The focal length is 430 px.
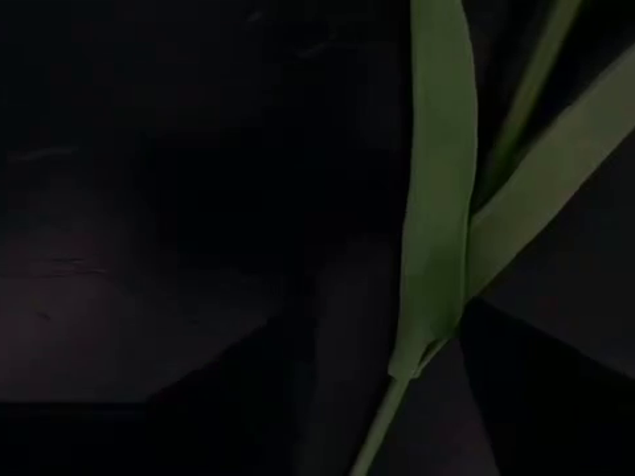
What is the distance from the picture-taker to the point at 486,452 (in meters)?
0.125

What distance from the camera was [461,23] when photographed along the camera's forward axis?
7.7 cm

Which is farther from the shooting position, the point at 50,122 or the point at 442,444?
the point at 442,444

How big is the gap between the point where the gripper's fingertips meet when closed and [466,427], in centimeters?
4.2

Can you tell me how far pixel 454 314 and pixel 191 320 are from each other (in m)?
0.064

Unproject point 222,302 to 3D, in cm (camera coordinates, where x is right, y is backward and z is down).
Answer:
(-2.3, -10.6, 1.6)

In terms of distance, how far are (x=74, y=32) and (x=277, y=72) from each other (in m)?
0.038

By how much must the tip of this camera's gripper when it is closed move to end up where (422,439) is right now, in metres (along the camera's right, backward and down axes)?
(0.010, -0.007, 0.036)

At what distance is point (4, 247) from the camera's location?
10.1 cm

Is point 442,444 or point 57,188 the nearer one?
point 57,188

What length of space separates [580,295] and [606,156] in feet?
0.118

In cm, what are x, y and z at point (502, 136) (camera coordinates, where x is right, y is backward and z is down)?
(3.7, -8.3, -2.0)

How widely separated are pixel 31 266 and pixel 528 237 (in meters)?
0.112

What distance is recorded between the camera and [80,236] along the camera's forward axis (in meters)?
0.100

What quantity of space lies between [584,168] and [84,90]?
10.3 centimetres

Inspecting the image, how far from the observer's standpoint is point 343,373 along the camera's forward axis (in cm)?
10.6

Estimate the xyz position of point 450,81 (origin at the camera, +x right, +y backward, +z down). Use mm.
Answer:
(25, -78, -29)

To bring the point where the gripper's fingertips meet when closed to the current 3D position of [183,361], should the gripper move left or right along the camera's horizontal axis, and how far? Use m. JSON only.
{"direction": "left", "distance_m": 0.053}

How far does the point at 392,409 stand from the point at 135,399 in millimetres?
67

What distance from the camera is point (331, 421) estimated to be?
11.2 centimetres

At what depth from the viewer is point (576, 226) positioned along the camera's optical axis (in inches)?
3.64

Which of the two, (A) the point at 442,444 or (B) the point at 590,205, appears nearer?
(B) the point at 590,205

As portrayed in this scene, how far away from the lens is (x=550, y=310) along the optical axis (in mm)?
102

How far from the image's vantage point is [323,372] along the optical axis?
10.5 cm

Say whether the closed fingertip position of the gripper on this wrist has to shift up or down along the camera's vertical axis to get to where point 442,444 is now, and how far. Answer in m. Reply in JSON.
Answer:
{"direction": "down", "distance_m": 0.039}
